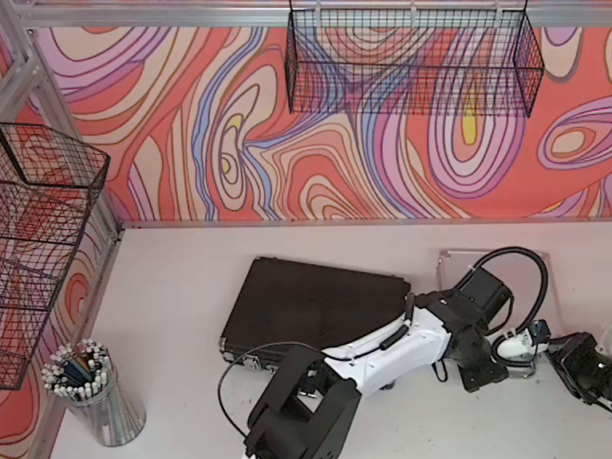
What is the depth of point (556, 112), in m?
1.070
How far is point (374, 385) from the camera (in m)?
0.635
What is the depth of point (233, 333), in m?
0.977
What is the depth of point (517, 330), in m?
0.858
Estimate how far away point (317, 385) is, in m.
0.639
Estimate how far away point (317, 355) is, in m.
0.616
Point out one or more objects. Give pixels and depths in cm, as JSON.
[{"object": "silver pencil cup", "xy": [90, 385], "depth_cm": 79.0}]
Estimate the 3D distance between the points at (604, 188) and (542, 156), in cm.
17.0
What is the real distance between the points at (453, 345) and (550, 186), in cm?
60.1
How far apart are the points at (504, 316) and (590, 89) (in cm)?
48.4
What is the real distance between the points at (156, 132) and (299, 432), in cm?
72.2
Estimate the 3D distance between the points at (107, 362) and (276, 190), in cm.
51.5
